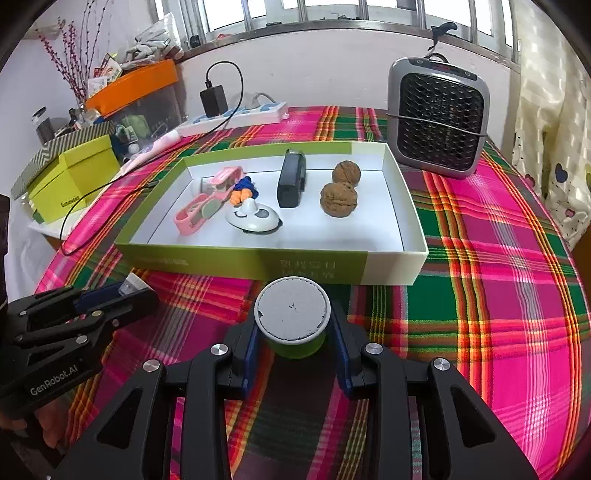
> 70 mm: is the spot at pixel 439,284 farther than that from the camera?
Yes
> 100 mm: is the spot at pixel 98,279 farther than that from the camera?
Yes
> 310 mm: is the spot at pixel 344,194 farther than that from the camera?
No
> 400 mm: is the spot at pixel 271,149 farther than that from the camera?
No
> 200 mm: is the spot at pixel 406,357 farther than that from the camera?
No
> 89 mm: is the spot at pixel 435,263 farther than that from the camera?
Yes
